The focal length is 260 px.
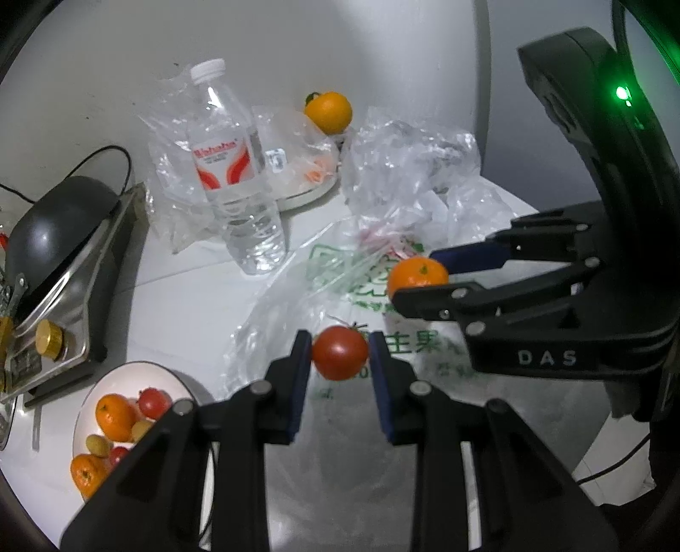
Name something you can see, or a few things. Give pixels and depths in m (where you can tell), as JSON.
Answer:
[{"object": "red tomato", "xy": [340, 353], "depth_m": 0.116}, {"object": "water bottle", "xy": [234, 170]}]

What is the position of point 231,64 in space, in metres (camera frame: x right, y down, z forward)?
(-0.216, -0.426, 0.368)

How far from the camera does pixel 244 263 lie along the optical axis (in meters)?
0.275

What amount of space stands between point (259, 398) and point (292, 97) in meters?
0.586

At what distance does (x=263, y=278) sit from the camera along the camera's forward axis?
28.1 cm

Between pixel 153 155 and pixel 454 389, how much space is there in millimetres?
431

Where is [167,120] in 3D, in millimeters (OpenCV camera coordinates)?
(-199, -180, 216)

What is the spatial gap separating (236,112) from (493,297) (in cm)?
22.8

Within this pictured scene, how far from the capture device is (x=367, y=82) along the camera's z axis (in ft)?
1.645

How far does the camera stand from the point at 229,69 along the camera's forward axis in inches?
14.70

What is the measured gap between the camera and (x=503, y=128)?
0.432m

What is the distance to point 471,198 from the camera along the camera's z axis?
0.251 m

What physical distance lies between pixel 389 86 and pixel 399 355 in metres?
0.638

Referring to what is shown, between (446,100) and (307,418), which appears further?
(446,100)

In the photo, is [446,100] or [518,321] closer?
[518,321]

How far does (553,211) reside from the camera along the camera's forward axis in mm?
118

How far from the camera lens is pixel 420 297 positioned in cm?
12.8

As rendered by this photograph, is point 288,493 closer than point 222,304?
Yes
